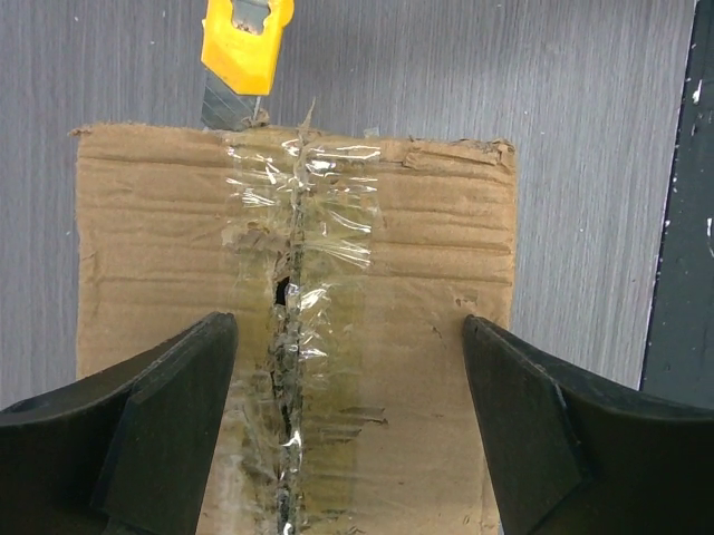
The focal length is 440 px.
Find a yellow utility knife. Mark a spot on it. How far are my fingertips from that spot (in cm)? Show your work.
Where the fingertips would meet: at (348, 323), depth ≈ 14.9 cm
Yellow utility knife: at (241, 28), depth ≈ 13.2 cm
Forward = object depth - fingertip depth = 13.2 - 14.9 = -1.7 cm
Right of the fingertips ≈ -3.2 cm
Down from the fingertips ≈ -9.2 cm
Straight-line distance = √(forward² + right² + down²) = √((-1.7)² + (-3.2)² + (-9.2)²) = 9.9 cm
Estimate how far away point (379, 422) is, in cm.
14.7
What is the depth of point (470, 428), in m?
0.147
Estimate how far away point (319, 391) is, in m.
0.146
